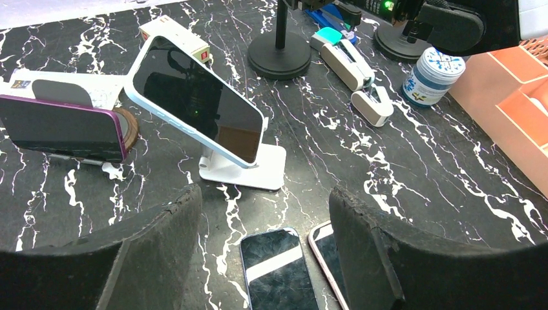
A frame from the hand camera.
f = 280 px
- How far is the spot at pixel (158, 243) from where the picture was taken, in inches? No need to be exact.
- 4 inches.
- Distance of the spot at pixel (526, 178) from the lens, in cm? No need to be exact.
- 41 centimeters.
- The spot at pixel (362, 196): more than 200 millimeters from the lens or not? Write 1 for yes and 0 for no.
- 1
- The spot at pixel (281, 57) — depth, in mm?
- 473 millimeters.
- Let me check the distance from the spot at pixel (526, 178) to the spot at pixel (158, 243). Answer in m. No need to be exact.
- 0.52 meters.
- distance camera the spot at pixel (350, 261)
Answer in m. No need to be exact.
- 0.11 meters.
